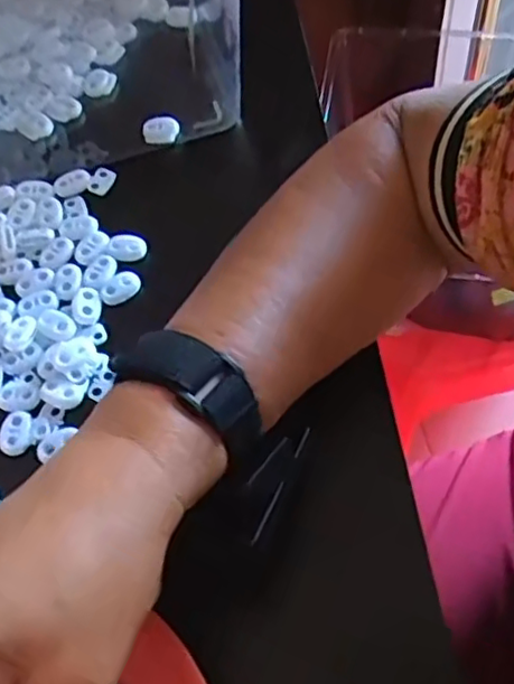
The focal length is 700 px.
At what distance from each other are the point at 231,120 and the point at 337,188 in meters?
0.175

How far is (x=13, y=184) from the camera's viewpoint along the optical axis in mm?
432

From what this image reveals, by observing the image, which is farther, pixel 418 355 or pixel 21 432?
pixel 418 355

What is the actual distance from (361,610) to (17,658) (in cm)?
21.6

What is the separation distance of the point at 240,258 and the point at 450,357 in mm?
422

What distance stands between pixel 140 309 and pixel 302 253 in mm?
132

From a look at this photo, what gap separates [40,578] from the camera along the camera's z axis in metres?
0.209

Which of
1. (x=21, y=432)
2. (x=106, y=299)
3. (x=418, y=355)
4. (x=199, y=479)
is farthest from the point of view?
(x=418, y=355)

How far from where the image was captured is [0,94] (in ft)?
1.555

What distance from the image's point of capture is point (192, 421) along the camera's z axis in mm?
250

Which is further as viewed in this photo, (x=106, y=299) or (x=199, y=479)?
(x=106, y=299)

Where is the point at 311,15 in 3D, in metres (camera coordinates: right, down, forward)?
(0.059, -0.350, 0.758)

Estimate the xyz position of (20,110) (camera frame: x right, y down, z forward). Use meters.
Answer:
(-0.152, -0.150, 0.466)

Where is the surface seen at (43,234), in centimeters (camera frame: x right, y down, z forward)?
(-12.2, -6.2, 41.2)

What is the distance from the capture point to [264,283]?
0.946 ft

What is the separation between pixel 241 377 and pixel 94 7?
1.186 feet

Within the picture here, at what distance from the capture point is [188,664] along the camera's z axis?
274mm

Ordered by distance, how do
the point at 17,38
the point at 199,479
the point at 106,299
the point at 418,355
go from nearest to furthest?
the point at 199,479, the point at 106,299, the point at 17,38, the point at 418,355

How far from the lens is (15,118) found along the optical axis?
1.523 ft

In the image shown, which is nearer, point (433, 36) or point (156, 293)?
point (156, 293)

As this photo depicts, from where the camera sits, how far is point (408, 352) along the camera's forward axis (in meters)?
0.663

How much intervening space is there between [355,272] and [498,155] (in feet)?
0.248

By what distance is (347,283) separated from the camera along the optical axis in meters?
0.300
